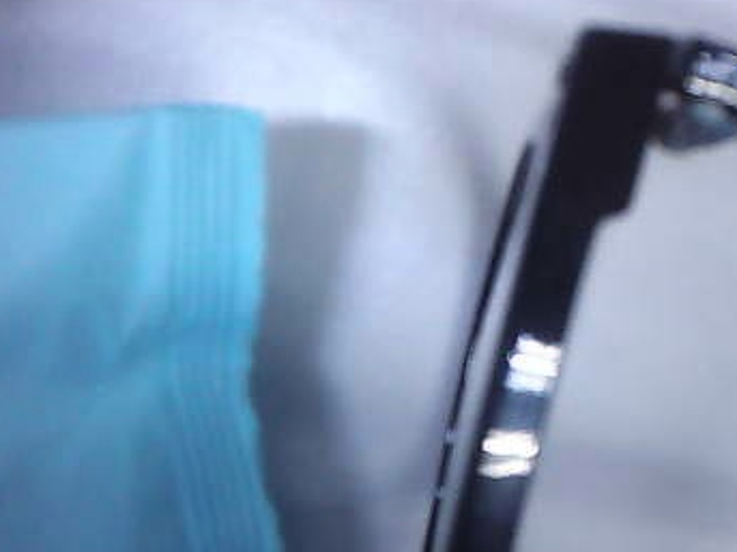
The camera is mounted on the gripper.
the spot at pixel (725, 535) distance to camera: 4.4 inches
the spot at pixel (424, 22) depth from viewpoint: 4.4 inches
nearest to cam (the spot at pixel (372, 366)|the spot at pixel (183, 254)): The spot at pixel (183, 254)
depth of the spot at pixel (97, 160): 3.5 inches
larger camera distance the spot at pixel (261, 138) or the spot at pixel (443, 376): The spot at pixel (443, 376)
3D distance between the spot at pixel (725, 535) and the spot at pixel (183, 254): 2.8 inches
